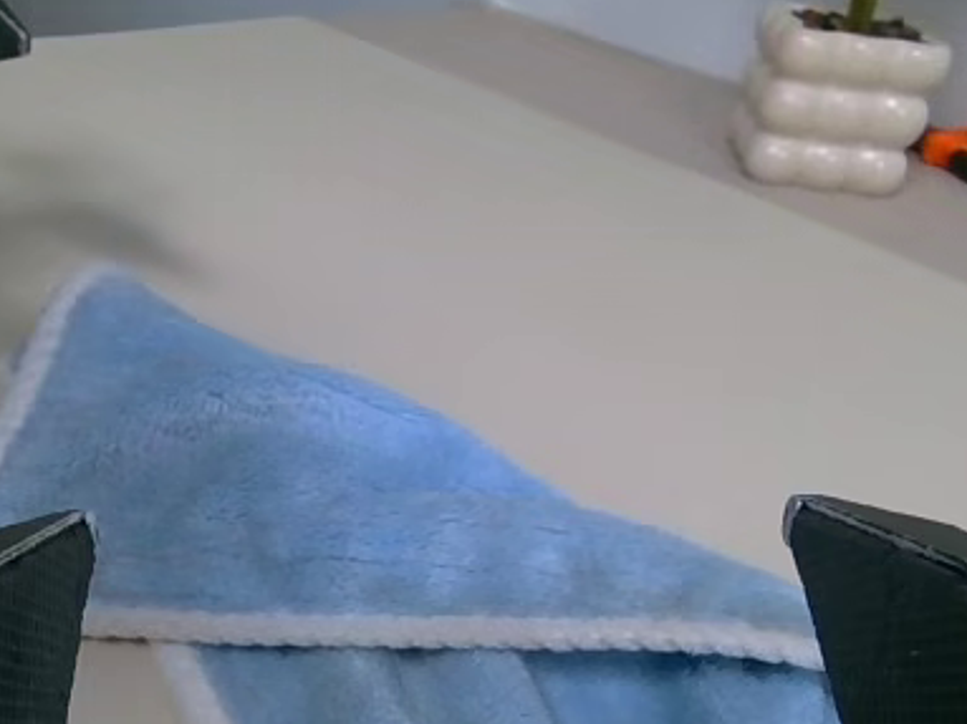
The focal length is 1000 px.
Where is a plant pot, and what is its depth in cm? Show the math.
Position in the image: (831, 112)
Endpoints: (747, 84), (923, 130)
Size in the image = sqrt((923 - 747)^2 + (130 - 84)^2) = 182 px
True size: about 9.4 cm
Depth = focal length * true size / size in the image = 1000 * 9.4 / 182 = 51.6 cm
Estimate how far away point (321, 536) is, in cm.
24.6
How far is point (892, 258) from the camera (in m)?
0.471
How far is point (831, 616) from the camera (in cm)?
9.4
